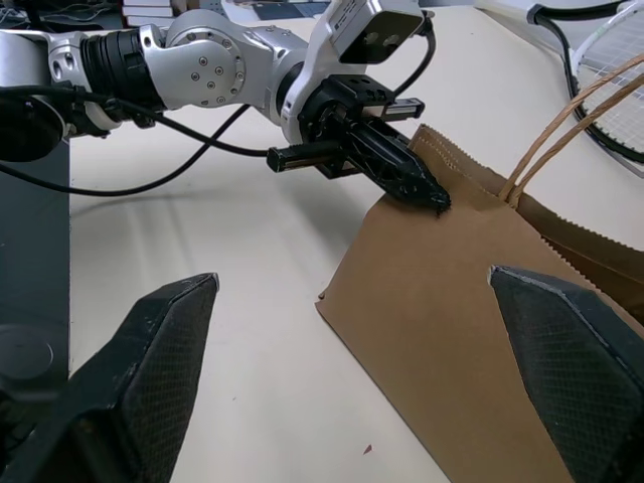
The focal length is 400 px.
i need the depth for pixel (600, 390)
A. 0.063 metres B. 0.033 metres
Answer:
A
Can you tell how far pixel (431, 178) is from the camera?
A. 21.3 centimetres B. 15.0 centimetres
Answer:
A
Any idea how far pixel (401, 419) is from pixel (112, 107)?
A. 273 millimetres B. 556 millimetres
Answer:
A
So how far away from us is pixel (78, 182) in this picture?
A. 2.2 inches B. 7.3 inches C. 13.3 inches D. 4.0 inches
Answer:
C
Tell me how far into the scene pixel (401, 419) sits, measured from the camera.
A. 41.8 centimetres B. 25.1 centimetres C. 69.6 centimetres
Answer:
B
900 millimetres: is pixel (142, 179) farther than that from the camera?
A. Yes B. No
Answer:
B
